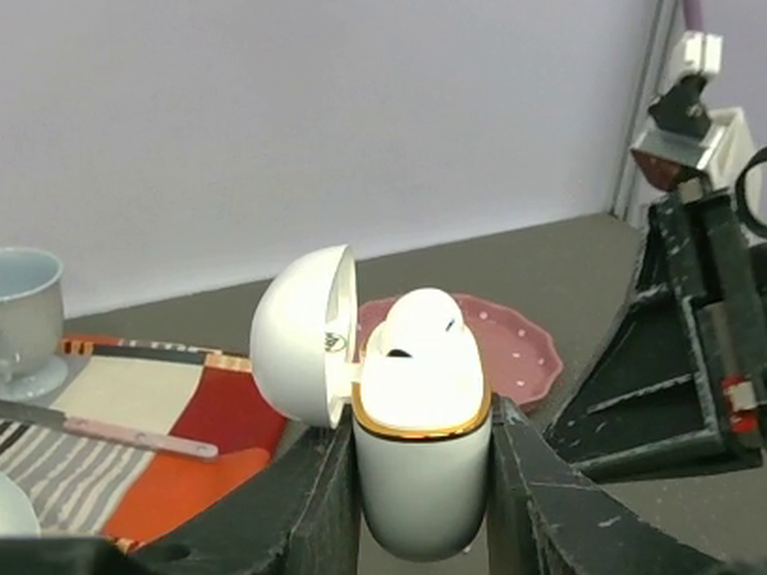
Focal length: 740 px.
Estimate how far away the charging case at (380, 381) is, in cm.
12.0
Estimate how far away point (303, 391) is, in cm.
11.0
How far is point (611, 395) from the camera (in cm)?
28.7
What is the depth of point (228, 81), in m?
0.69
